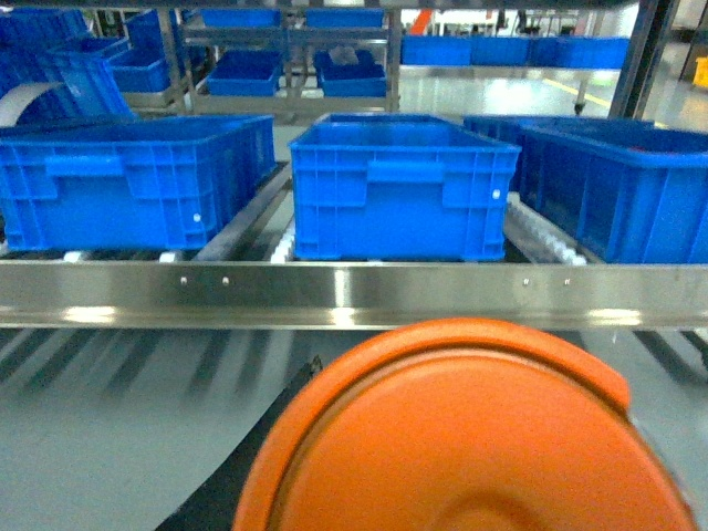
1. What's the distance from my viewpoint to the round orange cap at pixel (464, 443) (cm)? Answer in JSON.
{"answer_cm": 7.7}
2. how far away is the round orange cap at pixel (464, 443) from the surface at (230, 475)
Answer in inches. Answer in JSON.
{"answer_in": 1.7}
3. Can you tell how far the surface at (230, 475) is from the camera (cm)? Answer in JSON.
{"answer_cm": 8.0}
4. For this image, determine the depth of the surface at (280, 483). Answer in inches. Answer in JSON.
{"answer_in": 3.0}
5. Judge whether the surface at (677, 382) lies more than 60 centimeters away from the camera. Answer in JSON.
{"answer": true}
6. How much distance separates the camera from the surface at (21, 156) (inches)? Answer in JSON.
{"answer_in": 24.4}
